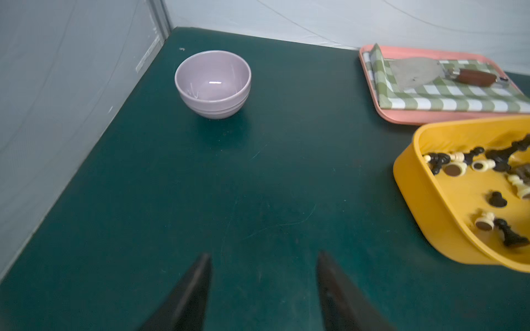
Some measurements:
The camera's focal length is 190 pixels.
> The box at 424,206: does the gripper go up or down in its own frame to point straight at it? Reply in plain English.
In gripper coordinates, pointing straight at the box at 424,206 requires the gripper to move down.
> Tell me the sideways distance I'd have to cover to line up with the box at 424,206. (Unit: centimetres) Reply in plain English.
Measured left/right from the fingertips, the box at 424,206 sits 19.3cm to the right.
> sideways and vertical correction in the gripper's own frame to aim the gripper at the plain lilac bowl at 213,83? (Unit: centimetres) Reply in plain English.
The sideways and vertical offset from the gripper's axis to the plain lilac bowl at 213,83 is 9.1cm to the left and 5.3cm up.
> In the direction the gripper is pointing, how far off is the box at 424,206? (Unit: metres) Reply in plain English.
The box at 424,206 lies ahead of the gripper tips, along the gripper axis, by 0.112m.
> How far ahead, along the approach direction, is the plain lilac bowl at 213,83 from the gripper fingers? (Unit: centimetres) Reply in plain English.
To be level with the plain lilac bowl at 213,83, the gripper must still advance 30.3cm.
